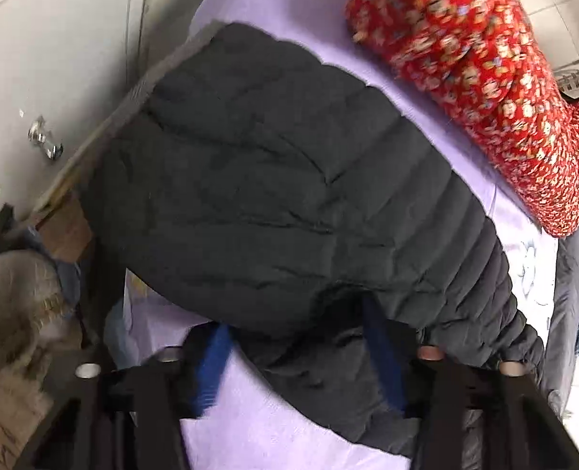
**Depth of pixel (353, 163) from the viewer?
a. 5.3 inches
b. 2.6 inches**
a

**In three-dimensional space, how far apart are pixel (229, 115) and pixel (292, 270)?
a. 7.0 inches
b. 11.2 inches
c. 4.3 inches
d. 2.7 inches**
d

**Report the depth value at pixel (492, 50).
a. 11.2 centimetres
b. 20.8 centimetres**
a

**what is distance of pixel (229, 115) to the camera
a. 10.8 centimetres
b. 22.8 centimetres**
a

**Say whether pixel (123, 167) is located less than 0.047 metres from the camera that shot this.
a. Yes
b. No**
b

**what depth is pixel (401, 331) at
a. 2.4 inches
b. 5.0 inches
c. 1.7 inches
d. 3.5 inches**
d

